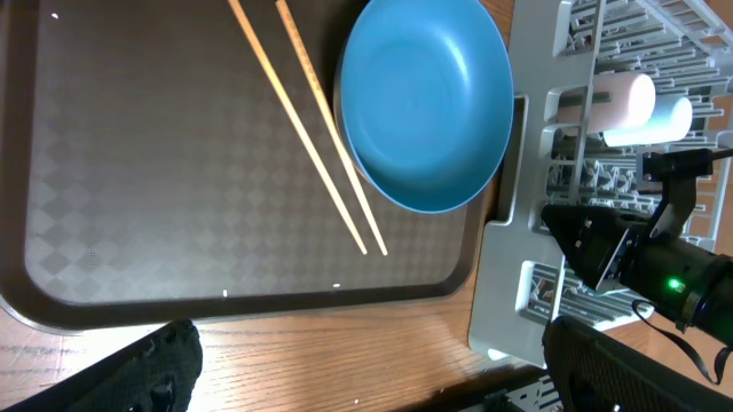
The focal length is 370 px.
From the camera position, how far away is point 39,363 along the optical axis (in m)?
0.24

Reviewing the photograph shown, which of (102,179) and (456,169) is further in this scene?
(456,169)

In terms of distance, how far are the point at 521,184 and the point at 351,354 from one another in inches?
10.14

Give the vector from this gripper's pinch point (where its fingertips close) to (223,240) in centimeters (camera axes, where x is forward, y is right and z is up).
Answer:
(19.4, -11.2, 0.7)

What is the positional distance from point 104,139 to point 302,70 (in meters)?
0.15

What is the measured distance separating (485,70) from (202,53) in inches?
10.42

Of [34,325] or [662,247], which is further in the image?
[662,247]

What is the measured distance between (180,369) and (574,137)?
1.323ft

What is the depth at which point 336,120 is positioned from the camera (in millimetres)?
324

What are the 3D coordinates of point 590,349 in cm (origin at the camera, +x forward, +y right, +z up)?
(7.5, 4.5, -2.9)

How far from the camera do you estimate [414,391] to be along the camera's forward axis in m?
0.43

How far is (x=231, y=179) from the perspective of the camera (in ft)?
0.94

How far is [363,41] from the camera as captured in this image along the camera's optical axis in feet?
1.06

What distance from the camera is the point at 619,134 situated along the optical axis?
0.49 metres

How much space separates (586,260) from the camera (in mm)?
325

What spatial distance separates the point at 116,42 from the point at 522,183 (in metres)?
0.38

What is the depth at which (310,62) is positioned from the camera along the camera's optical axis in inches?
12.12

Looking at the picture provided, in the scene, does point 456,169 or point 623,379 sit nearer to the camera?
point 623,379

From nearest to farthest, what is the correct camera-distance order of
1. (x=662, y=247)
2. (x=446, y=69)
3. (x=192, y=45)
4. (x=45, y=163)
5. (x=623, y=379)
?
(x=623, y=379), (x=45, y=163), (x=192, y=45), (x=662, y=247), (x=446, y=69)

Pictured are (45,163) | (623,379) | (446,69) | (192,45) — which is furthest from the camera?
(446,69)

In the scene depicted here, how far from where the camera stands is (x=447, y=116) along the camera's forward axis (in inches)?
15.33

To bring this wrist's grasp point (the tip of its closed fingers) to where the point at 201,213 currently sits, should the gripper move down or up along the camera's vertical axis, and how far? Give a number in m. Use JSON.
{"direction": "up", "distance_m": 0.029}

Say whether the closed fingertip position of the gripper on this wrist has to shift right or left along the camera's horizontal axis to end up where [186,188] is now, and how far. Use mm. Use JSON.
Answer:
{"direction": "left", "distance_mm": 132}

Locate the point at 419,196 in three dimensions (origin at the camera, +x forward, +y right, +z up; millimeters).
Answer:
(355, 48, 10)

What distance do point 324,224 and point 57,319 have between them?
196mm

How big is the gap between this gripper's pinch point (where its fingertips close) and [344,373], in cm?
30.6

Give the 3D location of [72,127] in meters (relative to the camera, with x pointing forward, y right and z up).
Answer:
(0.230, -0.185, 0.050)
